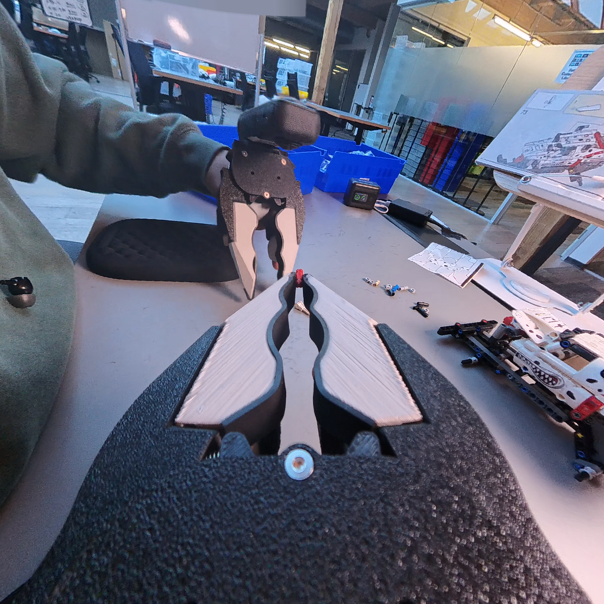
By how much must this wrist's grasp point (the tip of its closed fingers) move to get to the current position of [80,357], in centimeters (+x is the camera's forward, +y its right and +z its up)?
(5.3, -18.0, -5.9)

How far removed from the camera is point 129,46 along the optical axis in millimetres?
2016

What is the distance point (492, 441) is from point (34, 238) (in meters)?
0.321

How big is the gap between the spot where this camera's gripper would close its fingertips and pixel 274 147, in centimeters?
19.5

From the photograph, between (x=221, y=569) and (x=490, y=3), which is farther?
(x=490, y=3)

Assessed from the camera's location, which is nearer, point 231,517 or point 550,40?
point 231,517

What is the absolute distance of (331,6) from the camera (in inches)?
163.24

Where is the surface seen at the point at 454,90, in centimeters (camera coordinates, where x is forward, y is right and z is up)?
(392.4, 235.5, 327.6)

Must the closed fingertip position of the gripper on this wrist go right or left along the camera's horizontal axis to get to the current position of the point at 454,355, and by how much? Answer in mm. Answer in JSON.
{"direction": "right", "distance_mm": 180}

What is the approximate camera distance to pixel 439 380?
0.244ft

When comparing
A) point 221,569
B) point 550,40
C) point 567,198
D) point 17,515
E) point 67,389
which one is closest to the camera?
point 221,569

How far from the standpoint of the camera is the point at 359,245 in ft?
1.573

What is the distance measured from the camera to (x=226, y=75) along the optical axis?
8.093 ft

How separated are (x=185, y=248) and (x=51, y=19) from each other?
769.8cm

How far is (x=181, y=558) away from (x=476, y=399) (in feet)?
0.967

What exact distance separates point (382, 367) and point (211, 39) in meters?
2.723

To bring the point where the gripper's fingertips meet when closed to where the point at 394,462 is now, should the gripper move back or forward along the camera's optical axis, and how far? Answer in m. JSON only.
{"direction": "back", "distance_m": 0.100}

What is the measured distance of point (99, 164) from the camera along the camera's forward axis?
0.312m

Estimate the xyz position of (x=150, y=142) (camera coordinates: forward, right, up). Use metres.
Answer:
(0.303, -0.181, 0.190)

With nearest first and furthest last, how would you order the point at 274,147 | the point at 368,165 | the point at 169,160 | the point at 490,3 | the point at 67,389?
the point at 67,389, the point at 274,147, the point at 169,160, the point at 368,165, the point at 490,3

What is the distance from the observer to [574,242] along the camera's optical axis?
2.811 meters

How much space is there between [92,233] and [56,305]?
177 millimetres

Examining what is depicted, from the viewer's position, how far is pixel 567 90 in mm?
387

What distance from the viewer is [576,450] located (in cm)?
22.3

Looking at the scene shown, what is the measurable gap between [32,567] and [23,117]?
38.8 centimetres

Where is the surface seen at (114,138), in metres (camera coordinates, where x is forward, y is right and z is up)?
(0.296, -0.220, 0.192)

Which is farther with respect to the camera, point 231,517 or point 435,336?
point 435,336
